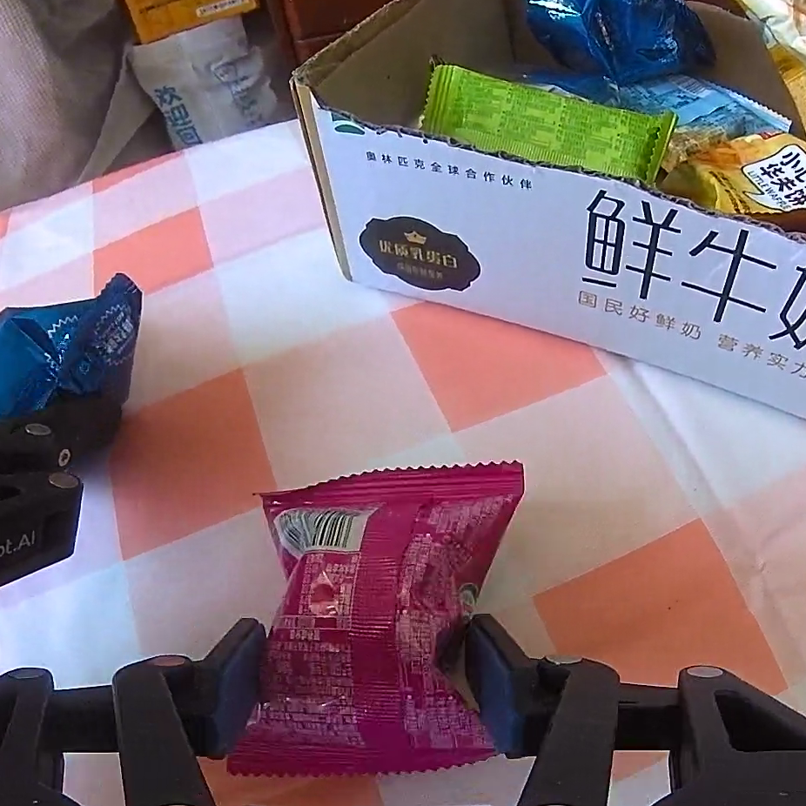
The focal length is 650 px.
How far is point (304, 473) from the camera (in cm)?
19.8
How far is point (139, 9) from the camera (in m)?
0.495
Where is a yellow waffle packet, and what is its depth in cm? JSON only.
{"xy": [775, 177], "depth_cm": 16.9}
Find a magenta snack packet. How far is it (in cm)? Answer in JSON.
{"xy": [384, 555], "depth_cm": 12.6}
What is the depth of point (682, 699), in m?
0.079
